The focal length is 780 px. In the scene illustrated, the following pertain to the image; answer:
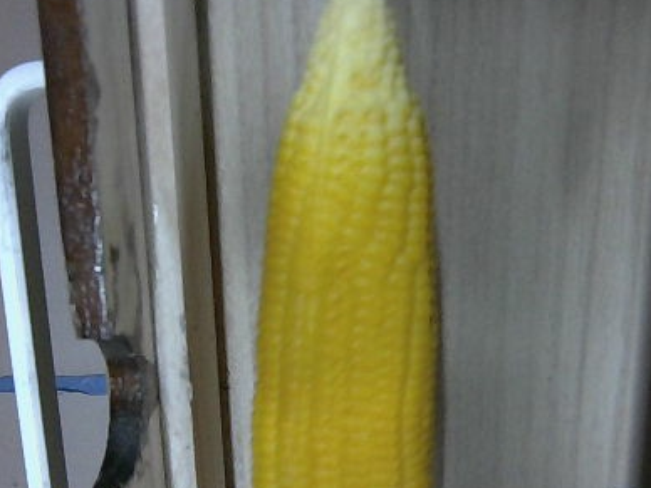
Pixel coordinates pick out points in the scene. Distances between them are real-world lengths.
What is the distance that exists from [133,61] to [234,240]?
0.046 meters

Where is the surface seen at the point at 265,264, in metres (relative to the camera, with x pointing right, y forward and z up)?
(-0.013, 0.176, -0.005)

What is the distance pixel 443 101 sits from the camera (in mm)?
173

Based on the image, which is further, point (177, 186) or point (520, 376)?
point (520, 376)

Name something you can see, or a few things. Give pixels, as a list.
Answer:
- white handle [26, 342]

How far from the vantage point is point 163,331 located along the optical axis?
0.545ft

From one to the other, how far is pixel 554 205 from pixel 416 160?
0.117 feet

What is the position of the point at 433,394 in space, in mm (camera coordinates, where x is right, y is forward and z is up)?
(26, 186, -36)

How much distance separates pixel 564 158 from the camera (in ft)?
0.581

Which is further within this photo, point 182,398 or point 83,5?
point 182,398

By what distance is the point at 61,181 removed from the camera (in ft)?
0.512

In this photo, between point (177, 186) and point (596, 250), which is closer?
point (177, 186)

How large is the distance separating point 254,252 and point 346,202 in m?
0.027

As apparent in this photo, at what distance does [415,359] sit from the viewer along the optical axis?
177mm

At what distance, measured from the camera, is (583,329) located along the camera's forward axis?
0.187 metres

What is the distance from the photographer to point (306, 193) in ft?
0.549

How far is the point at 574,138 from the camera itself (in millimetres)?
176
